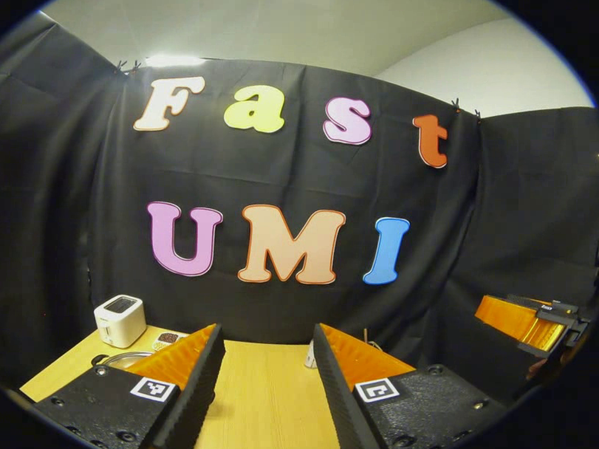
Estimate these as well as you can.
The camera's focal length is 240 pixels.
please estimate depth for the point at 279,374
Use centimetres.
66.5
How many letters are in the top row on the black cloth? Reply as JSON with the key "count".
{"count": 4}
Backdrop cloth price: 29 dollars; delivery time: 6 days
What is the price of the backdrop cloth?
The backdrop cloth costs 29 dollars.
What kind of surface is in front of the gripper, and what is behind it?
There is a light wooden table with a black cloth backdrop behind it.
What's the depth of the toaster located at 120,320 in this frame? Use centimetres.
56.7
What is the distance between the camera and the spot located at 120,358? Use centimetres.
48.9
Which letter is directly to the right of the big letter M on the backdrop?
the blue letter I
